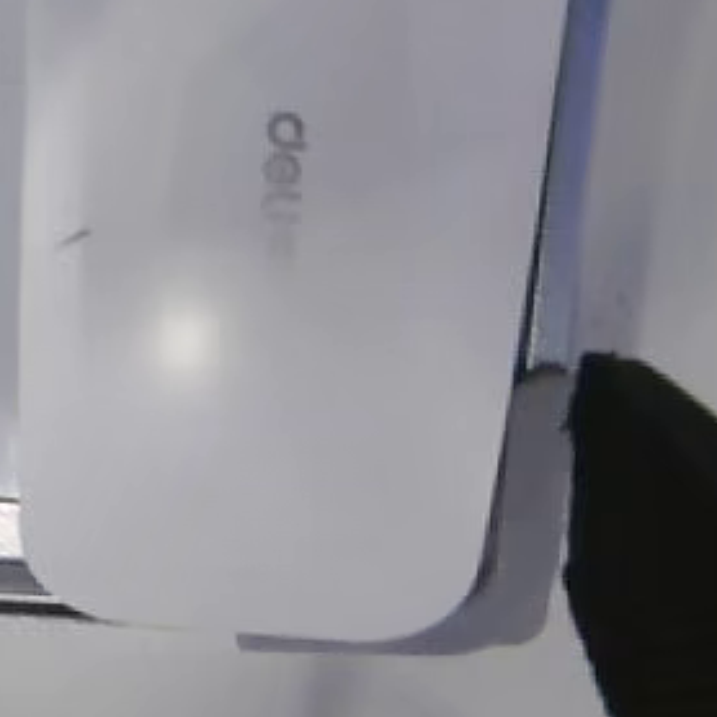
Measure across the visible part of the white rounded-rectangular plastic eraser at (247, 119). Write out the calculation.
True span ≈ 6.2 cm
Edges: (27, 114), (548, 126)
Span in pixels = √((548 - 27)² + (126 - 114)²) = 521 px
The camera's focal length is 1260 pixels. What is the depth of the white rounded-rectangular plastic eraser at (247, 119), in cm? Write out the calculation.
Depth = focal length × true span / span in pixels = 1260 × 6.2 / 521 = 15.0 cm
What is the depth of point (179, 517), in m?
0.166
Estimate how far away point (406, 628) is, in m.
0.173
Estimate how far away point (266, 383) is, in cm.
16.0
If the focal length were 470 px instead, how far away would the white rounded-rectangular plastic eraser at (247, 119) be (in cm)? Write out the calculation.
Depth = focal length × true span / span in pixels = 470 × 6.2 / 521 = 5.6 cm
